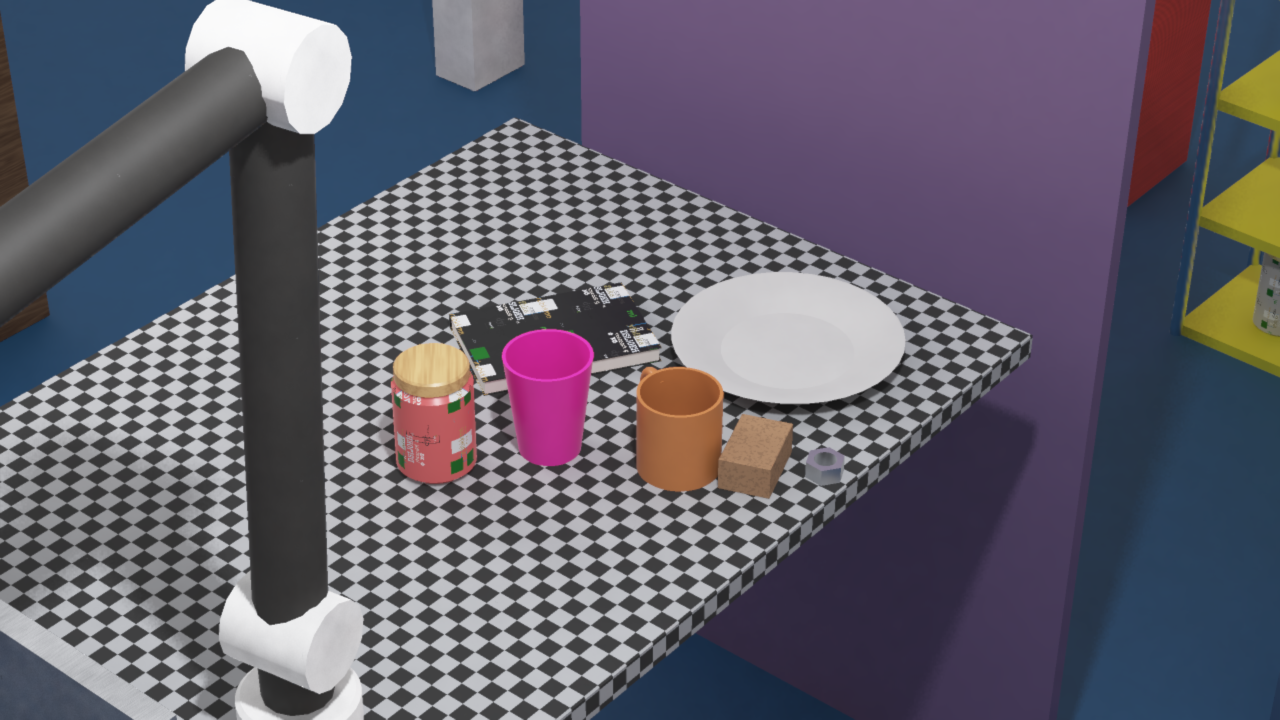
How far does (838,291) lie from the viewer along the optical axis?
7.904ft

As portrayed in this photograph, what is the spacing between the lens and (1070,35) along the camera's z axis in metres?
2.347

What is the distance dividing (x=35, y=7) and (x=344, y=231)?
2.321 metres

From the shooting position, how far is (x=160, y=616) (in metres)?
2.030

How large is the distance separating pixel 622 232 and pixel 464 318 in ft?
0.793

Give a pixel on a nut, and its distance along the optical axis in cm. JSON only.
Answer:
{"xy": [824, 466], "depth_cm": 217.5}

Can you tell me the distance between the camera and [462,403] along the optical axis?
213.7 centimetres

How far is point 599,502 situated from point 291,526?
0.433 meters

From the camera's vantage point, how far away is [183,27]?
4.559m

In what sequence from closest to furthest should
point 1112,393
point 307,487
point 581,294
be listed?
point 307,487, point 581,294, point 1112,393

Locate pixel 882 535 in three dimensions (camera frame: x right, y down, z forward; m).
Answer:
(0.284, 0.206, 2.840)

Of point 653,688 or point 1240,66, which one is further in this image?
point 1240,66

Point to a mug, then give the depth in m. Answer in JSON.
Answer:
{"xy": [678, 428], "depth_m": 2.132}

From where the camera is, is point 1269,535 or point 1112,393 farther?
point 1112,393

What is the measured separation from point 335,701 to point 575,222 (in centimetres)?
79.0

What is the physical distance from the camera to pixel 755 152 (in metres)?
2.694

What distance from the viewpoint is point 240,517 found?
2.139 metres

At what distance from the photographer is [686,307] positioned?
7.802ft

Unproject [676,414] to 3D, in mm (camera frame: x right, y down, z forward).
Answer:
(33, 50, 2215)
